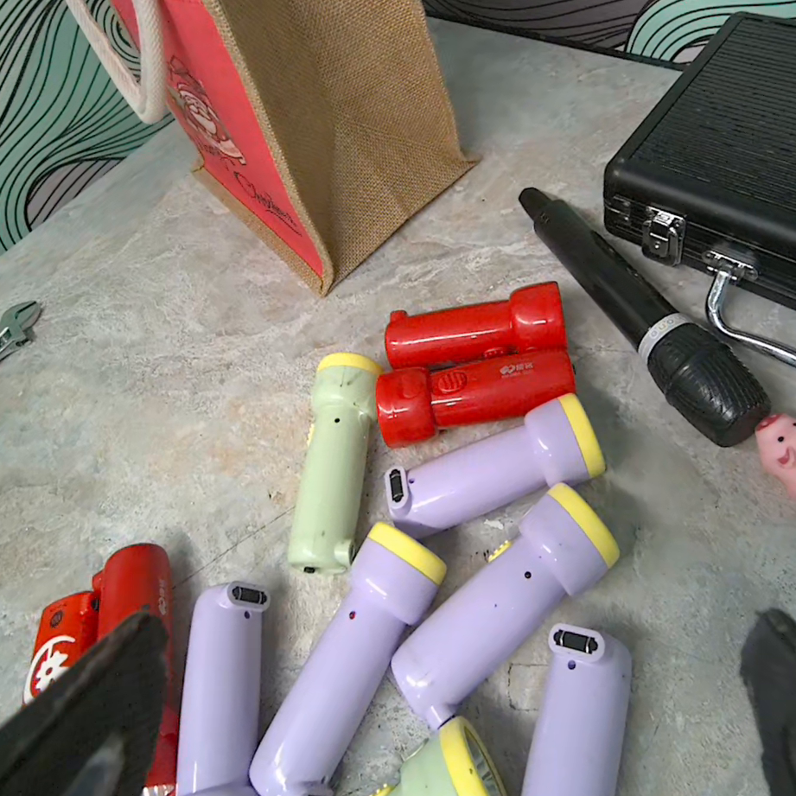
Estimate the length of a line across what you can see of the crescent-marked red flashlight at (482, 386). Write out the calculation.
Actual size ≈ 12.2 cm
Opposite edges: (377, 413), (571, 364)
Apparent size = √((571 - 377)² + (413 - 364)²) = 200 px
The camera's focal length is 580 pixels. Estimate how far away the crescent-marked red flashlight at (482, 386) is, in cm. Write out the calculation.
Depth = focal length × actual size / apparent size = 580 × 12.2 / 200 = 35.4 cm
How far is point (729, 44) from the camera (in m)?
0.448
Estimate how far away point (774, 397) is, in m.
0.348
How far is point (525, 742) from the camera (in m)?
0.281
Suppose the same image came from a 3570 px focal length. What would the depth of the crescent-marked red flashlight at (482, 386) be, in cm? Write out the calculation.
Depth = focal length × actual size / apparent size = 3570 × 12.2 / 200 = 217.8 cm
